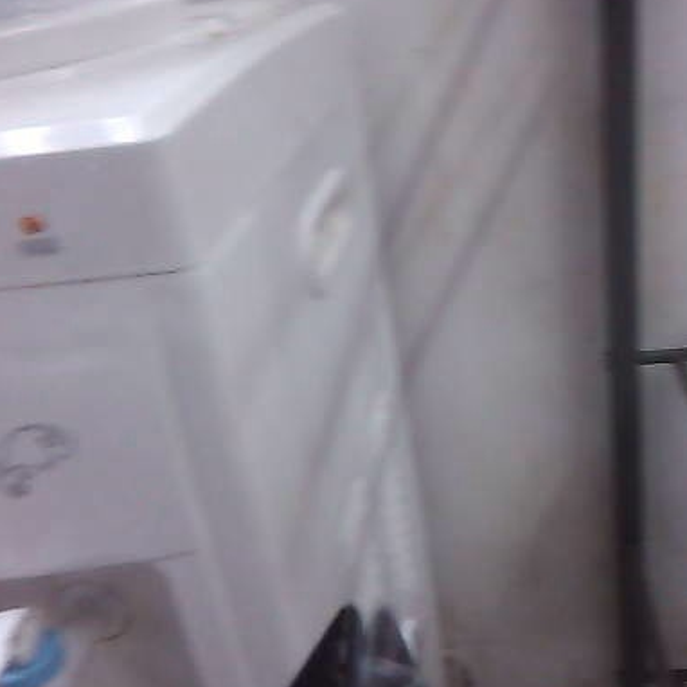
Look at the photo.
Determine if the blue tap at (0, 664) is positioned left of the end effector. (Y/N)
Y

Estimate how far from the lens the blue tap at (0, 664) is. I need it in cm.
around 26 cm

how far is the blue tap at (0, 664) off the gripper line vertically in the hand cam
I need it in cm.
15 cm down

